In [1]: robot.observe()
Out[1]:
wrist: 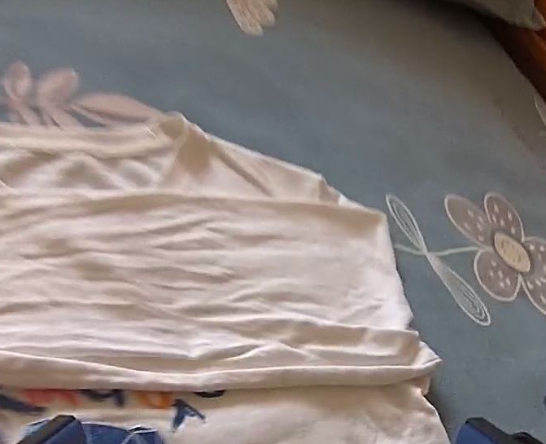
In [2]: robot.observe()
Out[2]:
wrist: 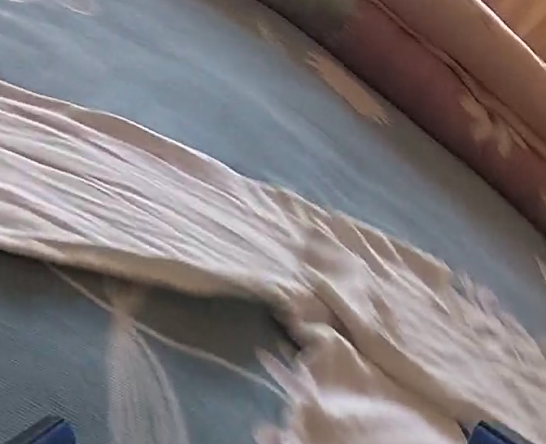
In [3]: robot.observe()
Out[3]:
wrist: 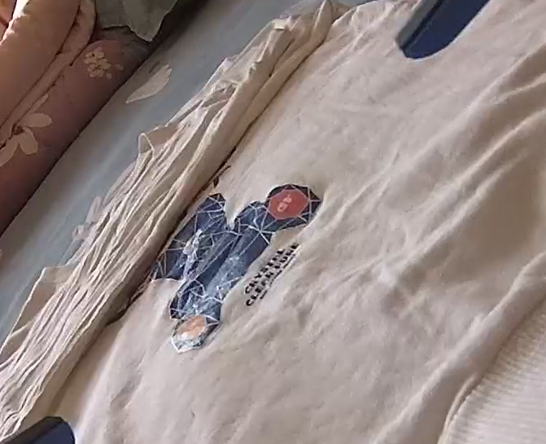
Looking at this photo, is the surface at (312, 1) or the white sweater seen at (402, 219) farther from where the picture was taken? Of the pair the surface at (312, 1) and the white sweater seen at (402, 219), the one farther out is the surface at (312, 1).
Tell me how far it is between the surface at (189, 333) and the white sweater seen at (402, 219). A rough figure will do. The estimated distance from the white sweater seen at (402, 219) to the surface at (189, 333) is 121mm.
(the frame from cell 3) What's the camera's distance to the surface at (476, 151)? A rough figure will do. The distance from the camera to the surface at (476, 151) comes out to 240mm.
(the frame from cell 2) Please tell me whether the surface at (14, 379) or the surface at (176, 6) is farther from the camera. Depth comparison of the surface at (14, 379) and the surface at (176, 6): the farther is the surface at (176, 6).
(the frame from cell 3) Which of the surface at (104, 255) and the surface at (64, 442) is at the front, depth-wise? Of the surface at (104, 255) and the surface at (64, 442), the lower depth value goes to the surface at (64, 442).
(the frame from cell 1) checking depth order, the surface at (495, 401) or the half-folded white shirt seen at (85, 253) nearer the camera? Of the surface at (495, 401) and the half-folded white shirt seen at (85, 253), the shallower in depth is the half-folded white shirt seen at (85, 253).
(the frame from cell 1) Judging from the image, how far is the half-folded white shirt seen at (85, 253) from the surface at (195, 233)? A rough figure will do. The actual distance between the half-folded white shirt seen at (85, 253) and the surface at (195, 233) is close to 72mm.
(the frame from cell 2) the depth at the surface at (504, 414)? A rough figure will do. The z-distance from the camera to the surface at (504, 414) is 403mm.
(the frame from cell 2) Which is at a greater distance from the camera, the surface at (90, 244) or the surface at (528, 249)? Between the surface at (90, 244) and the surface at (528, 249), the object deeper in the scene is the surface at (528, 249).
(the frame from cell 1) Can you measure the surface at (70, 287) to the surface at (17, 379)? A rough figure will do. The distance of the surface at (70, 287) from the surface at (17, 379) is about 59mm.
